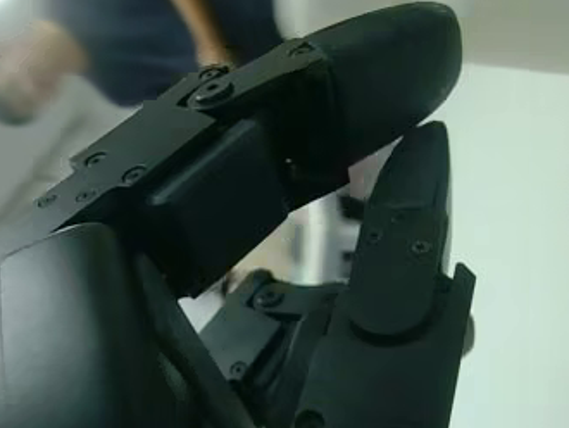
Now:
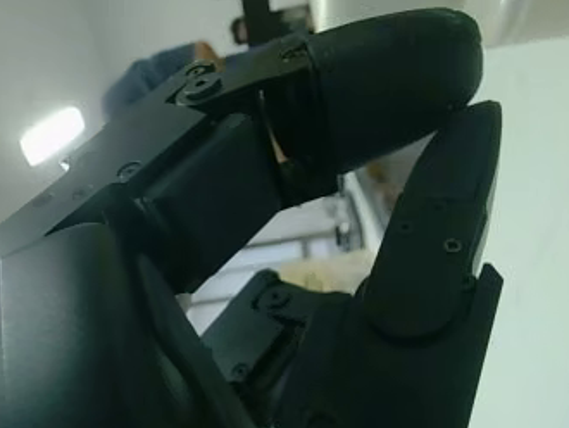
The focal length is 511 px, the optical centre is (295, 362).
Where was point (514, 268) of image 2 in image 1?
hidden
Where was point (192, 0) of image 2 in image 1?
out of view
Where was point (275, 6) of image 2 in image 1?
out of view
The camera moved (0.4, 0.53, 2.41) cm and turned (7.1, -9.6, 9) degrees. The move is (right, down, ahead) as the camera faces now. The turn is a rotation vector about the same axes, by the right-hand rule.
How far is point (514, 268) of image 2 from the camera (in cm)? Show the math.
Match in image 1: hidden, so can't triangulate
Depth ≈ 43.8 cm
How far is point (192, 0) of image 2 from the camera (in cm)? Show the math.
Match in image 1: out of view, so can't triangulate
Depth ≈ 338.3 cm
